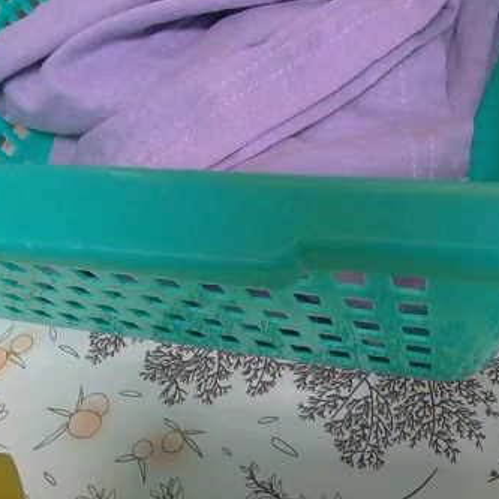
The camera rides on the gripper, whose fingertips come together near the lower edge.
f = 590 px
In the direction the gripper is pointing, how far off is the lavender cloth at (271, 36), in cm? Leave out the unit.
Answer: 14.2
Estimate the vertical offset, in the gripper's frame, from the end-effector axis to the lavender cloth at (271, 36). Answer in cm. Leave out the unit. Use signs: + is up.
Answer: 5.4
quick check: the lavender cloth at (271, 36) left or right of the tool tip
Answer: left
